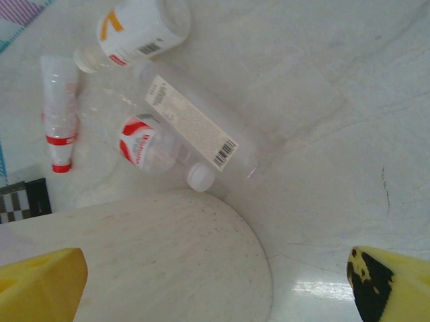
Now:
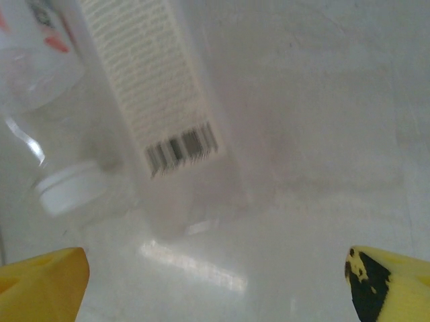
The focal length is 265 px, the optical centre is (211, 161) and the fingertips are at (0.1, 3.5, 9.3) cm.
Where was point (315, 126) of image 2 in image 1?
[288, 101]
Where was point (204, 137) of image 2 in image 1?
[229, 144]
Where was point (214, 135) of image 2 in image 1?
[233, 141]
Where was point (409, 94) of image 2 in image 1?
[321, 60]
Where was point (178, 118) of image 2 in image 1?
[218, 143]
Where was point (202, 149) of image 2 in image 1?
[231, 149]
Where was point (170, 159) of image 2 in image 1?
[222, 159]
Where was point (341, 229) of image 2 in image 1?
[333, 142]
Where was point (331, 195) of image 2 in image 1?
[316, 128]
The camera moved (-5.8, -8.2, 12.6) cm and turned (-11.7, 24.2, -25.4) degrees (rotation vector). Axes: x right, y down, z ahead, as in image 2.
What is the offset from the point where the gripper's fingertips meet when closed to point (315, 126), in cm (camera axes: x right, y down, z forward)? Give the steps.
Match in image 1: (288, 101)
Lens distortion: small
With the camera's turn undone = (288, 101) rotated by (11.7, -24.2, 25.4) degrees = (209, 62)
Parallax in x = 209 - 315 = -106 px
Pixels from centre = 209 - 211 = -2 px
Depth = (focal length * move right - pixels from centre * move ahead) / parallax = (265 * (-5.8) - (-2) * 12.6) / (-106) = (-1537 - (-25.2)) / (-106) = -1511.8 / (-106) = 14.3 cm
Right of the camera = (x - centre x) * depth / focal length = (315 - 211) * 14.3 / 265 = 5.6 cm
Down from the camera = (y - centre y) * depth / focal length = (126 - 161) * 14.3 / 265 = -1.9 cm
Offset = (right, down, depth) - fingertips = (5.6, -1.9, 14.3) - (0.1, 3.5, 9.3) = (5.5, -5.4, 5.0) cm
Between the fingers? no
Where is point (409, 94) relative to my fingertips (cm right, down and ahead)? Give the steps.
Match in image 1: (321, 60)
Lens distortion: small
With the camera's turn undone = (321, 60) rotated by (11.7, -24.2, 25.4) degrees = (253, 42)
Parallax in x = 253 - 409 = -156 px
Pixels from centre = 253 - 211 = 42 px
Depth = (focal length * move right - pixels from centre * move ahead) / parallax = (265 * (-5.8) - 42 * 12.6) / (-156) = (-1537 - 529.2) / (-156) = -2066.2 / (-156) = 13.2 cm
Right of the camera ≈ 10.0 cm
Down from the camera ≈ -3.5 cm
Offset = (right, down, depth) - fingertips = (10.0, -3.5, 13.2) - (0.1, 3.5, 9.3) = (9.9, -7.0, 3.9) cm
Between the fingers? no
